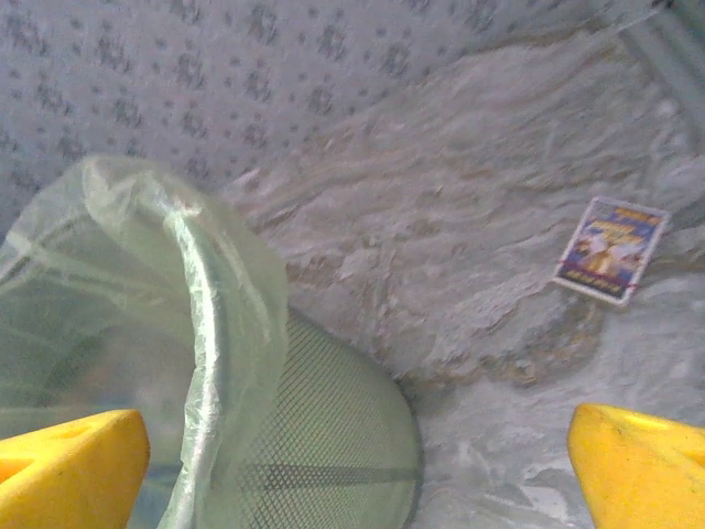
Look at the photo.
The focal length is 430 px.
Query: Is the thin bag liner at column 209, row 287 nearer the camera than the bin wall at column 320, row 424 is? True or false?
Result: true
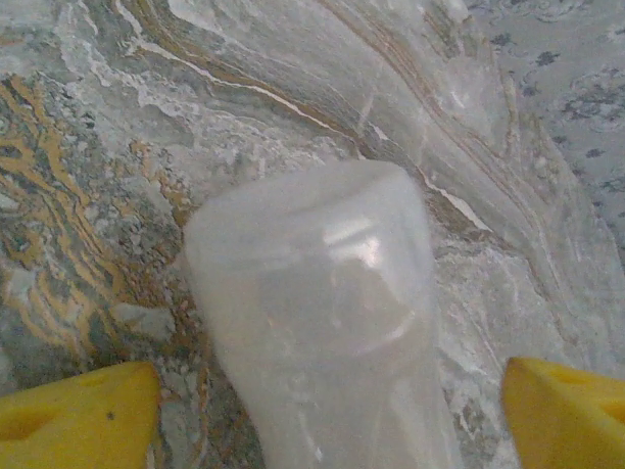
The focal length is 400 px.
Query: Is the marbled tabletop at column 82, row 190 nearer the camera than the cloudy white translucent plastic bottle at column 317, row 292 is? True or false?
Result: false
